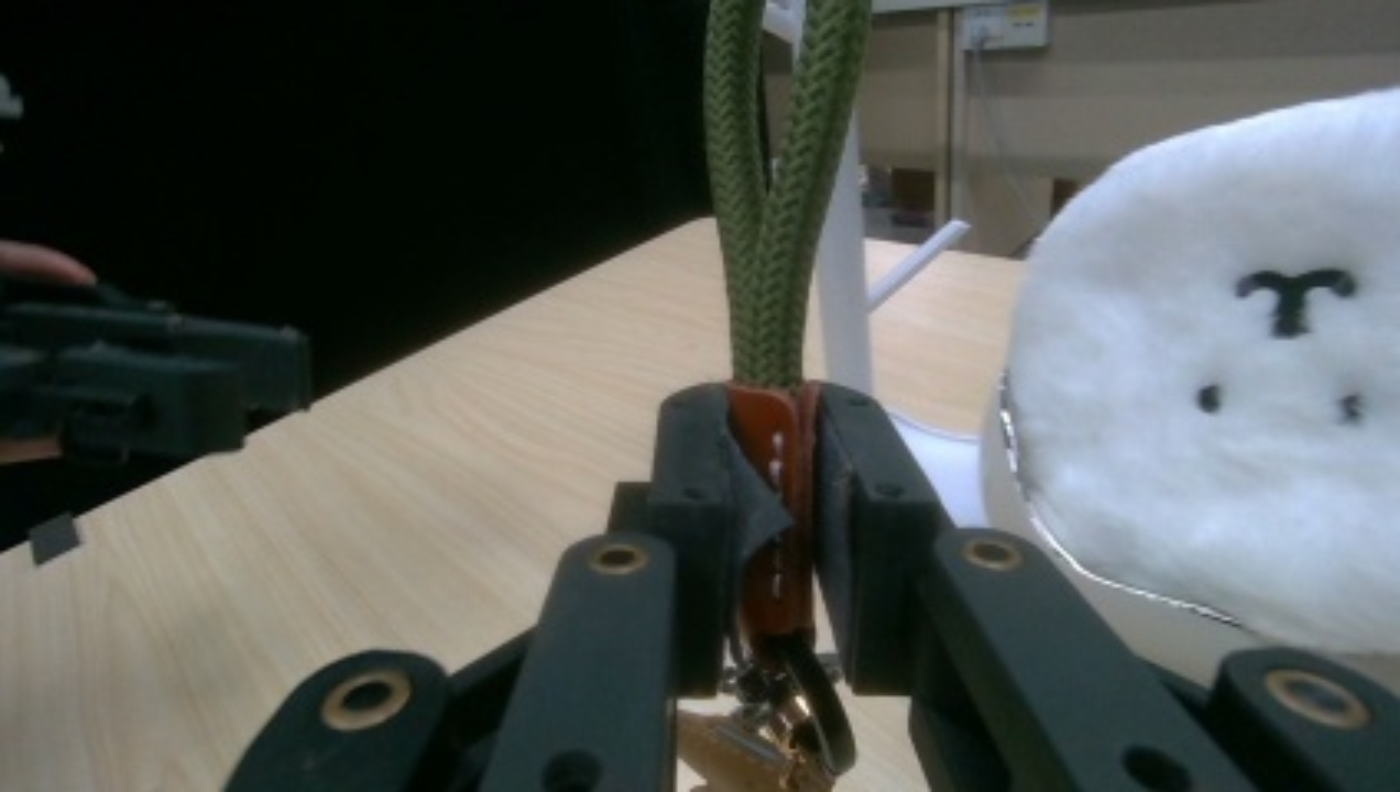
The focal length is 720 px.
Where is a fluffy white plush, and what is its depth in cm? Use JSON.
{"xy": [1206, 414], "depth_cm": 17.7}
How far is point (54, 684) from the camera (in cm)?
30.0
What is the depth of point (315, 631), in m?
0.301
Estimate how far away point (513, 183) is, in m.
0.946
